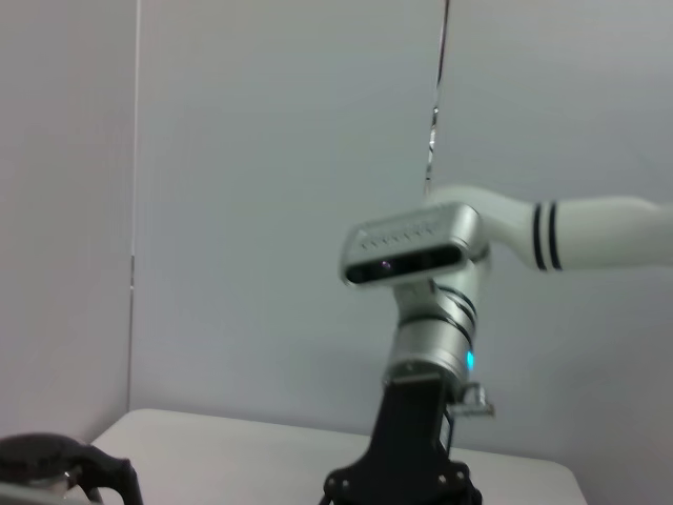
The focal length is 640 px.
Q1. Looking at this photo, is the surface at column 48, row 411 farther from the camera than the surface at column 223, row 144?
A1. No.

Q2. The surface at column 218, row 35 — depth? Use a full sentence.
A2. The surface at column 218, row 35 appears at a camera distance of 81.5 cm.

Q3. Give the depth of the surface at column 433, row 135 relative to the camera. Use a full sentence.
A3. From where the picture was taken, the surface at column 433, row 135 is about 79.5 cm away.

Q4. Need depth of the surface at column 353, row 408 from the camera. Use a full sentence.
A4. Measured from the camera, the surface at column 353, row 408 is 86.2 cm away.

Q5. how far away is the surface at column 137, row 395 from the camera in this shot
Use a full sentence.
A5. The surface at column 137, row 395 lies at roughly 90.7 cm from the camera.

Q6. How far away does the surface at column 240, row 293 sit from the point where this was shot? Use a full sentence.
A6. The range from the camera to the surface at column 240, row 293 is 86.3 cm.

